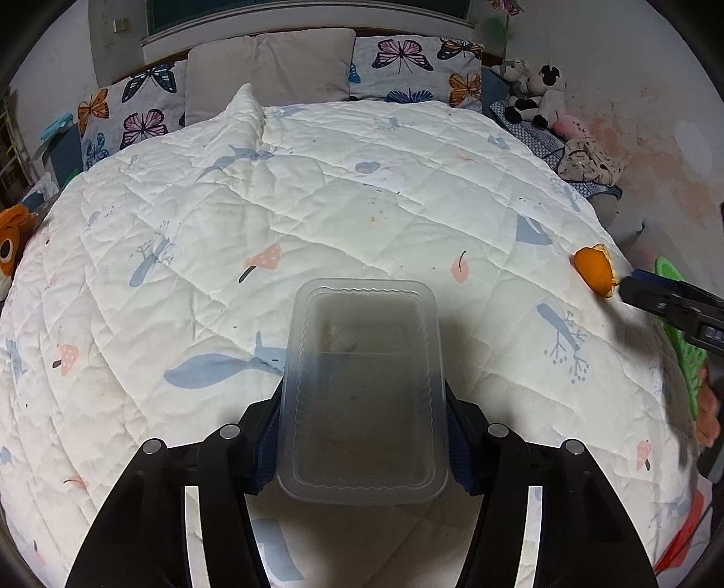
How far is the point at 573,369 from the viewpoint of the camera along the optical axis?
13.9cm

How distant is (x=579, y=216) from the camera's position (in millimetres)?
236

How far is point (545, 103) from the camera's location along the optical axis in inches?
28.78

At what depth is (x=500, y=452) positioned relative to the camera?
2.56 inches

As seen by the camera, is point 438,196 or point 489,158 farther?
point 489,158

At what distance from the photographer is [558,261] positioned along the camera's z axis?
188 millimetres

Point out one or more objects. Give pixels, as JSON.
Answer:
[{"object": "clear plastic food container", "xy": [362, 394]}]

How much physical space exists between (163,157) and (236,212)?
0.198 metres

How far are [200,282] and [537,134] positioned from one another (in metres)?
1.273

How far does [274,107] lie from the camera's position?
12.19 inches

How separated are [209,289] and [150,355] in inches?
2.15

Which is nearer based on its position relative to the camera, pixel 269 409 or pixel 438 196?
pixel 269 409

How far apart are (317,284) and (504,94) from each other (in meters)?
1.413

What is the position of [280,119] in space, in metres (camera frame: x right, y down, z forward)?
(-0.101, -0.236, 0.281)

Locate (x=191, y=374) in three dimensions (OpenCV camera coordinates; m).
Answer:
(-0.088, 0.035, 0.123)

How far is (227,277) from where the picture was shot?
0.154 meters

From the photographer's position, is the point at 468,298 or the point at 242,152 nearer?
the point at 468,298

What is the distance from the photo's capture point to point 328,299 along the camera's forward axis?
141 mm
